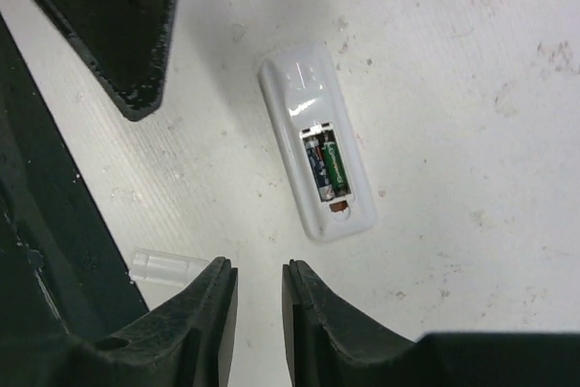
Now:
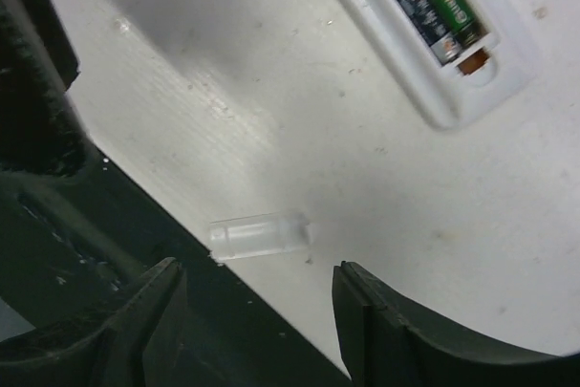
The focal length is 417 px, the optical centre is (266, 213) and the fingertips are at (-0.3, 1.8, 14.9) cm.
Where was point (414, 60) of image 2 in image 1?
[307, 192]
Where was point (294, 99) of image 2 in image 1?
[229, 187]
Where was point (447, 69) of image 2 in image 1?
[324, 204]
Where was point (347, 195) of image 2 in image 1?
[241, 261]
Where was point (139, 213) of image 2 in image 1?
[86, 223]
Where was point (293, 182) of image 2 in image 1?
[208, 241]
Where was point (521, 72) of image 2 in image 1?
[362, 222]
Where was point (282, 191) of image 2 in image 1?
[198, 244]
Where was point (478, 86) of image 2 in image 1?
[338, 220]
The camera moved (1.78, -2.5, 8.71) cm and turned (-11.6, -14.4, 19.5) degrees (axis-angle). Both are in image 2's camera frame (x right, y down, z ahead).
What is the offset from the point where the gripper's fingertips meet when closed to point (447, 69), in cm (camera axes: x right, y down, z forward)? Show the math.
Match in image 1: (324, 204)
Lens distortion: small, but the point shifts too little to triangulate reliably
Depth: about 17.0 cm
Right of the camera = (x - centre x) * depth / focal length = (447 - 266) * 17.0 / 417 = 7.4 cm
Down from the camera = (y - centre y) * depth / focal length = (69 - 213) * 17.0 / 417 = -5.9 cm
From the fingertips = (right, down, depth) - fingertips = (7.4, -5.9, 17.0) - (-0.3, 1.8, 14.9) = (7.7, -7.7, 2.1) cm
Between the fingers? no
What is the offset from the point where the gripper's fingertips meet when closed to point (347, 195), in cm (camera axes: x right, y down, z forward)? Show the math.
Match in image 1: (241, 261)
Lens distortion: small
Corrected for the turn = (241, 261) rotated by (11.6, 14.4, -19.5) degrees = (348, 165)
Parallax in y = 165 - 195 = -30 px
Pixels from centre = 165 - 213 = -48 px
Depth = (focal length * move down - pixels from centre * move ahead) / parallax = (417 * (-2.5) - (-48) * 8.71) / (-30) = (-1042.5 - (-418.08)) / (-30) = -624.42 / (-30) = 20.8 cm
Right of the camera = (x - centre x) * depth / focal length = (347 - 266) * 20.8 / 417 = 4.0 cm
Down from the camera = (y - centre y) * depth / focal length = (195 - 213) * 20.8 / 417 = -0.9 cm
From the fingertips = (right, down, depth) - fingertips = (4.0, -0.9, 20.8) - (-0.3, 1.8, 14.9) = (4.3, -2.7, 5.9) cm
Between the fingers? no
